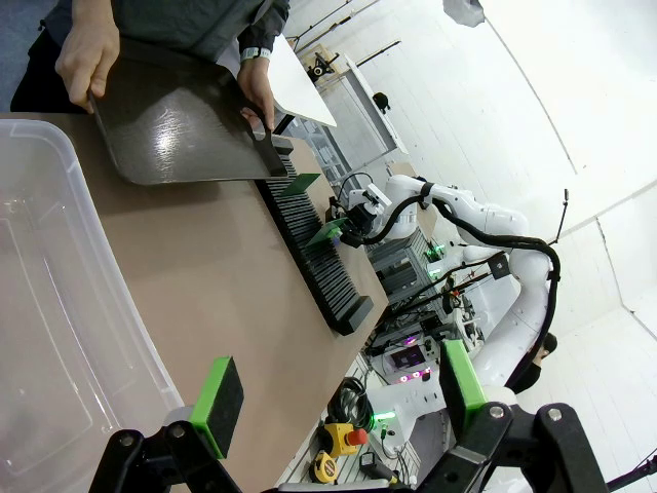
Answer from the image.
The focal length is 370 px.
Need depth of the spot at pixel (644,336) from the camera. Answer in m. Roughly is fine.
2.19 metres.

Can you tell how far the spot at pixel (176,118) is from the camera? Answer in m. Roughly is fine.
0.55 metres.

Given the spot at pixel (114,295) and the spot at pixel (316,444), return the one farther from the camera.
The spot at pixel (316,444).

Has the spot at pixel (207,292) got more than 1 metre of space between it and the camera? True or false?
False.

How much distance separates the camera from the spot at pixel (26,348)? Answer in m. Roughly is fine.
0.26 metres.

